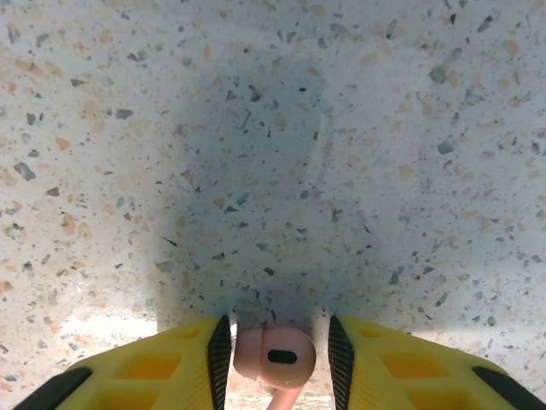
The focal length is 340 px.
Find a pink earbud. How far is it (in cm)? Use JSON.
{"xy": [279, 356], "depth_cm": 8.3}
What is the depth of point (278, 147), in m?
0.08
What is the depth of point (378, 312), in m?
0.09
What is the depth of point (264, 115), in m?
0.08
